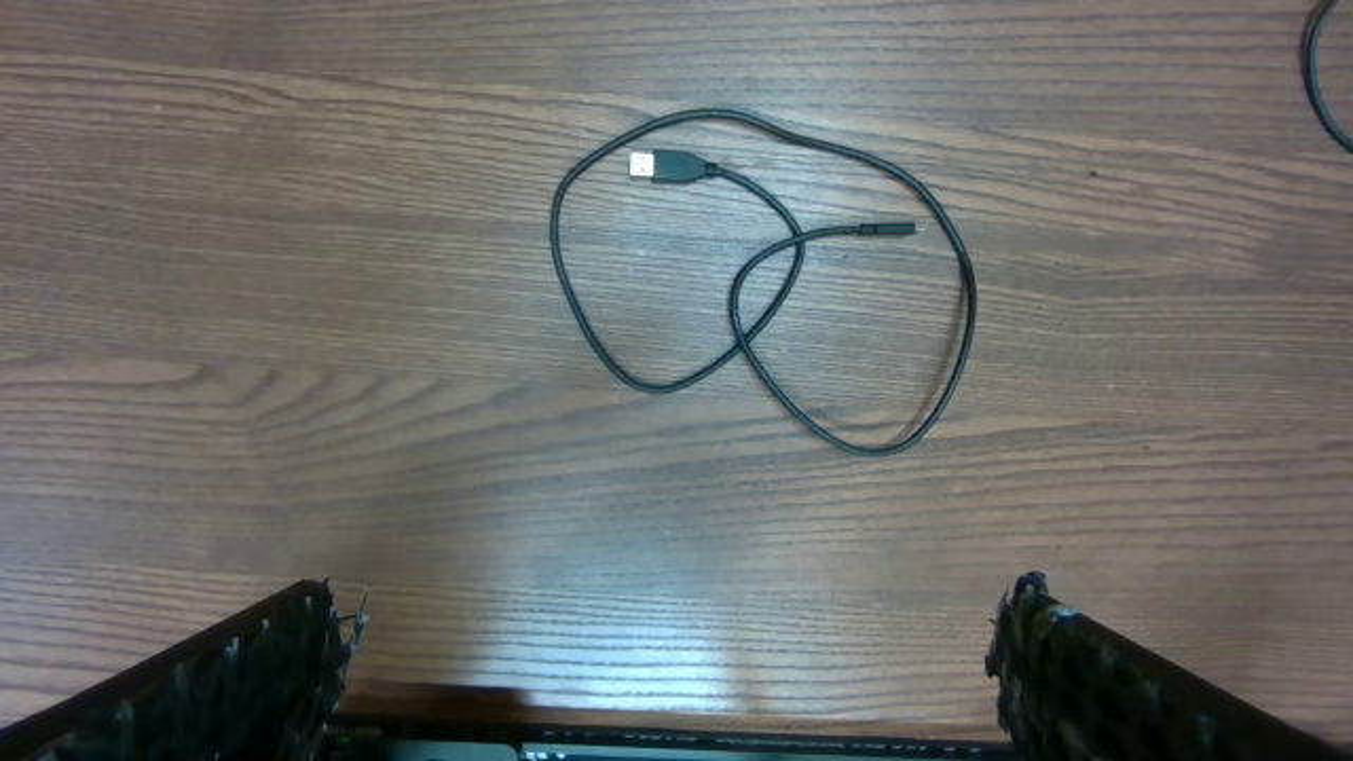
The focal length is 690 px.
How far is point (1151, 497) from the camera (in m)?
0.412
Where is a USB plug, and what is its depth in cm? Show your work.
Pixel: (673, 168)
Edges: (631, 166), (715, 166)
Size in the image = 715 - 631 = 84 px
Actual size ≈ 4.6 cm
Depth = focal length × actual size / size in the image = 690 × 4.6 / 84 = 37.8 cm
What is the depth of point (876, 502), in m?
0.406
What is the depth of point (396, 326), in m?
0.385
